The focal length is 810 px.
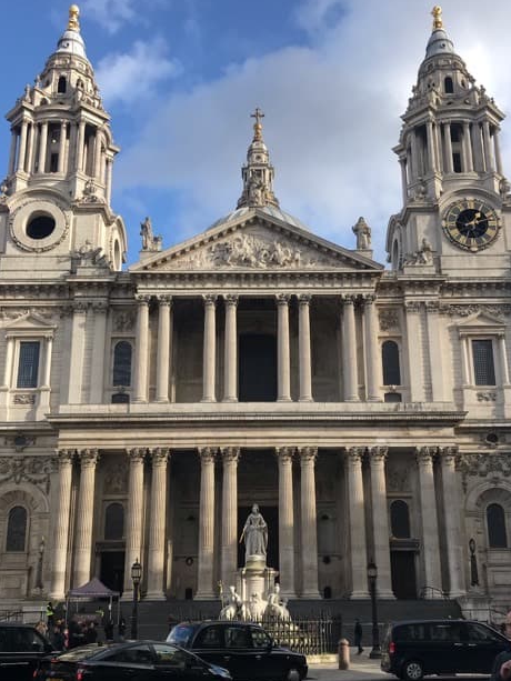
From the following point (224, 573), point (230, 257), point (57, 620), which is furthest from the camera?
point (230, 257)

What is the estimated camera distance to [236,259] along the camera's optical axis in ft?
156

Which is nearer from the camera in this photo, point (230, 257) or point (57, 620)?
point (57, 620)

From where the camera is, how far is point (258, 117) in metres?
69.4

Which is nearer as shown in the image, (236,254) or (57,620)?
(57,620)

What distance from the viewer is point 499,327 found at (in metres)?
48.9

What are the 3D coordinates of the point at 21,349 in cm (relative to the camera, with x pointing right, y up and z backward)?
(-1396, -55, -4898)

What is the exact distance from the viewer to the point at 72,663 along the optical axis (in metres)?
14.3

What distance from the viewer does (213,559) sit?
4153 cm

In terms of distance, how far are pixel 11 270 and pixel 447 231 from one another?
2730cm

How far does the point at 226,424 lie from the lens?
43.1 m

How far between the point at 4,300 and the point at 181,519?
17.0 meters

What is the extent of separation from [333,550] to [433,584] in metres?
6.67

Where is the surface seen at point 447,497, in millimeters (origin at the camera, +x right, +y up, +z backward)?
(10214, -8343, -42837)

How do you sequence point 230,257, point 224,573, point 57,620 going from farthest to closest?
point 230,257 > point 224,573 > point 57,620

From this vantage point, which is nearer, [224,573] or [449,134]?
[224,573]

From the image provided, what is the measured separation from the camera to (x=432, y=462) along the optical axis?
1710 inches

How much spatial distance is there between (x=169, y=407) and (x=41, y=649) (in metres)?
26.5

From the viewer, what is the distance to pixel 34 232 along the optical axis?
172 ft

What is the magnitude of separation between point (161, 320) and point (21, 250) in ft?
37.6

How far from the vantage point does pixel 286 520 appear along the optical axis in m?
41.5

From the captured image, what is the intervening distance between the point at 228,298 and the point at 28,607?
64.3ft

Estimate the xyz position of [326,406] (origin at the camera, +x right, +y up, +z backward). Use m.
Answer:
(3.80, -3.54, -43.71)
